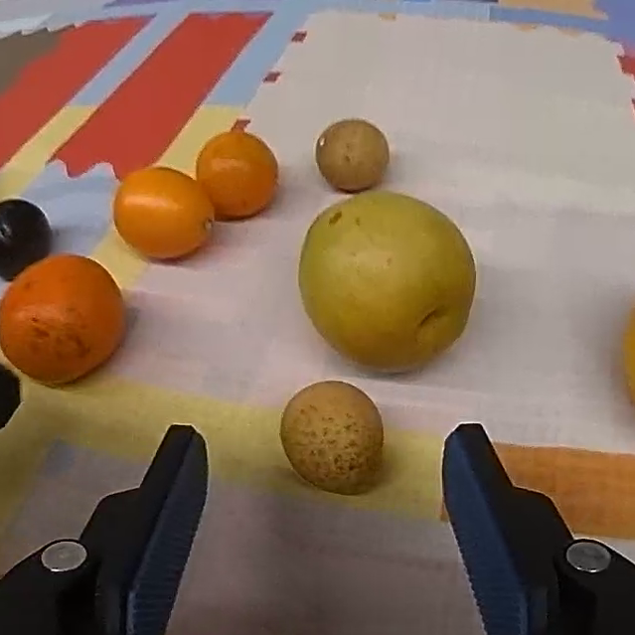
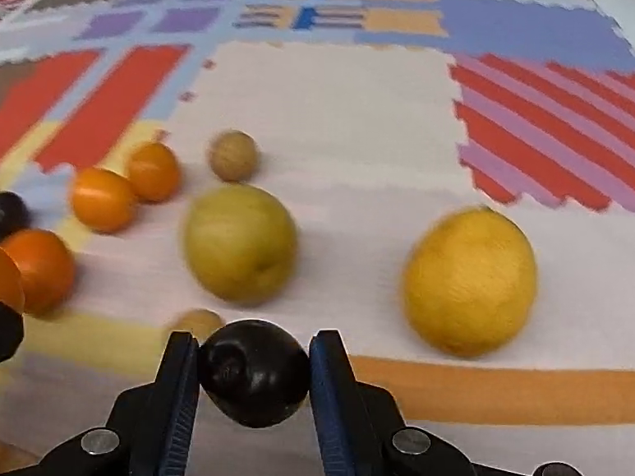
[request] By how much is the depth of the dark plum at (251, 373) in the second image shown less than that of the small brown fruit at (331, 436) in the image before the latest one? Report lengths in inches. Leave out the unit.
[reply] 1.4
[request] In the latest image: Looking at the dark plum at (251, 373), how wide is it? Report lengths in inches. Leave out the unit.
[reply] 1.0
